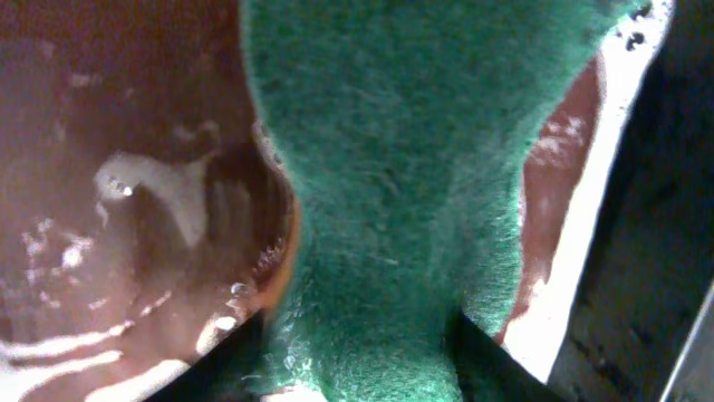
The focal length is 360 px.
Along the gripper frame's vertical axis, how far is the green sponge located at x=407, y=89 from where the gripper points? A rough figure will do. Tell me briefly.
Nudge it 6 centimetres up.

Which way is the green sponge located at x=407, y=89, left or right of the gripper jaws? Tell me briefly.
That's right.

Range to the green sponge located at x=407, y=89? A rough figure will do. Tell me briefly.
Close to 7 centimetres.

